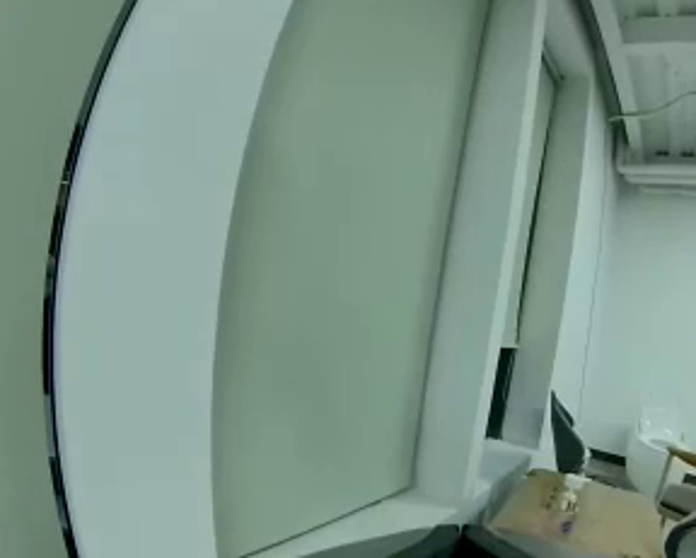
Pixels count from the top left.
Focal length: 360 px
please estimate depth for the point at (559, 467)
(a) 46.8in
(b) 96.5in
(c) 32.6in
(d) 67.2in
a
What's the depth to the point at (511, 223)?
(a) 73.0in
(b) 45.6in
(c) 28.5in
b
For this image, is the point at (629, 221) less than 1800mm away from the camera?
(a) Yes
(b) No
b
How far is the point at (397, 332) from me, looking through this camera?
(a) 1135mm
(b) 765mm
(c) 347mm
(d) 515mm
a
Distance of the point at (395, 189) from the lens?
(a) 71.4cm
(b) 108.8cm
b
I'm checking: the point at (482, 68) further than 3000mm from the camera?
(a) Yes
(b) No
b
